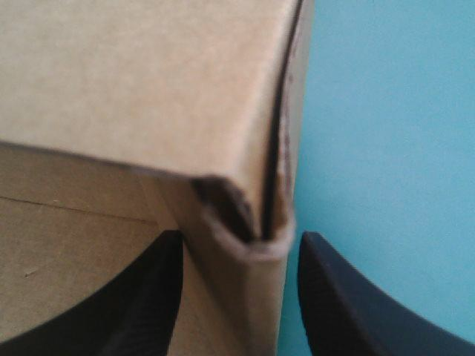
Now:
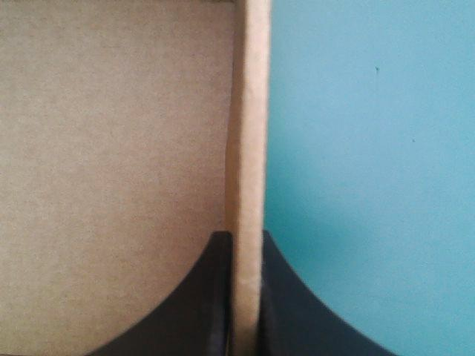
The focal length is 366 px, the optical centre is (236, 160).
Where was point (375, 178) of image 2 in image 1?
[379, 65]
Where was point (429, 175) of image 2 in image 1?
[417, 61]
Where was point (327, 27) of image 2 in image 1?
out of view
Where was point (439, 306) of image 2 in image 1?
[428, 150]
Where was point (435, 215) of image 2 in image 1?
[422, 88]
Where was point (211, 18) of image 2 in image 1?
out of view
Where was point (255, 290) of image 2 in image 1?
moved
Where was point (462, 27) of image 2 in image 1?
out of view
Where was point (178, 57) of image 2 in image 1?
out of view
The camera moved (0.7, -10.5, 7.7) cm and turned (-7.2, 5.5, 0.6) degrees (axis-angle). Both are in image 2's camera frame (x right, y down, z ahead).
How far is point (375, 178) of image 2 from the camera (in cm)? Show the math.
Same point in image 1: (379, 65)
Lens distortion: small
Without the rotation = (379, 65) rotated by (7.2, -5.5, -0.6) degrees = (344, 17)
Disparity in y = 17 − 178 = -161 px
Pixels from centre = 17 − 160 = -143 px
Depth = (focal length × move down − pixels from centre × move ahead) ÷ disparity = (366 × (-10.5) − (-143) × 7.7) ÷ (-161) = (-3843 − (-1101.1)) ÷ (-161) = -2741.9 ÷ (-161) = 17.0 cm
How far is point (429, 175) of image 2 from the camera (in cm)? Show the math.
Same point in image 1: (417, 61)
Lens distortion: small
Without the rotation = (417, 61) rotated by (7.2, -5.5, -0.6) degrees = (380, 13)
Disparity in y = 13 − 175 = -162 px
Pixels from centre = 13 − 160 = -147 px
Depth = (focal length × move down − pixels from centre × move ahead) ÷ disparity = (366 × (-10.5) − (-147) × 7.7) ÷ (-162) = (-3843 − (-1131.9)) ÷ (-162) = -2711.1 ÷ (-162) = 16.7 cm
